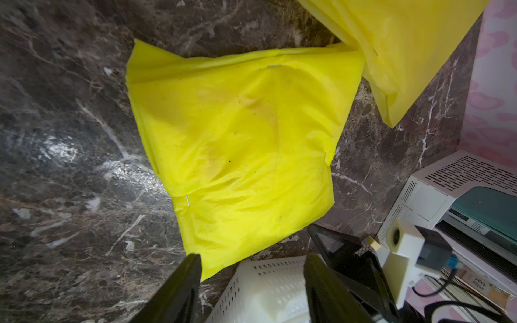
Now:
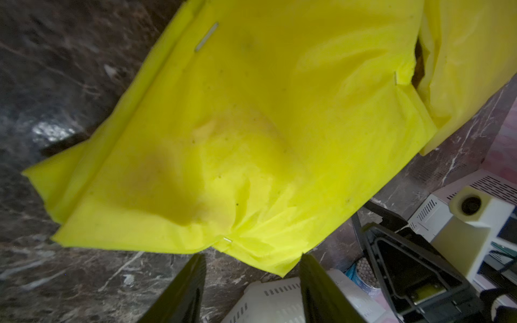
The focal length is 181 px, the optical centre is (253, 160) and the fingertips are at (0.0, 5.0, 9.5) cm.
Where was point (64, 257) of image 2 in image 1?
[78, 220]
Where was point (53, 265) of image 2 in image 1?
[70, 226]
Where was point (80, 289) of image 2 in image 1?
[91, 252]
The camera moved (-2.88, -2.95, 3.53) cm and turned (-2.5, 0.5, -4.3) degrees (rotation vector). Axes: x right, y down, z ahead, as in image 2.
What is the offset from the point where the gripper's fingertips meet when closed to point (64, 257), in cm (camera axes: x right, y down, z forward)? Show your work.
Match in image 1: (78, 220)
Lens distortion: small
Without the rotation = (78, 220) rotated by (2.5, -0.5, 4.3) degrees = (73, 199)
Parallax in y = 199 - 257 = -58 px
Pixels from centre = 199 - 160 = 39 px
Depth = (focal length * move down - pixels from centre * move ahead) / parallax = (181 * (-2.95) - 39 * 3.53) / (-58) = (-533.95 - 137.67) / (-58) = -671.62 / (-58) = 11.6 cm
Right of the camera ≈ -12.2 cm
Down from the camera ≈ 5.9 cm
From the fingertips = (right, down, depth) - fingertips = (-12.2, 5.9, 11.6) - (0.0, 5.0, 9.5) = (-12.2, 0.9, 2.1) cm
If I closed now, would that point be between the fingertips? no
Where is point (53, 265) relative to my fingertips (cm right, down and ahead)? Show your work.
Match in image 1: (70, 226)
Lens distortion: small
Without the rotation = (70, 226) rotated by (2.5, -0.5, 4.3) degrees = (65, 204)
Parallax in y = 204 - 265 = -61 px
Pixels from centre = 204 - 160 = 44 px
Depth = (focal length * move down - pixels from centre * move ahead) / parallax = (181 * (-2.95) - 44 * 3.53) / (-61) = (-533.95 - 155.32) / (-61) = -689.27 / (-61) = 11.3 cm
Right of the camera ≈ -12.6 cm
Down from the camera ≈ 6.2 cm
From the fingertips = (right, down, depth) - fingertips = (-12.6, 6.2, 11.3) - (0.0, 5.0, 9.5) = (-12.6, 1.2, 1.8) cm
If I closed now, would that point be between the fingertips? no
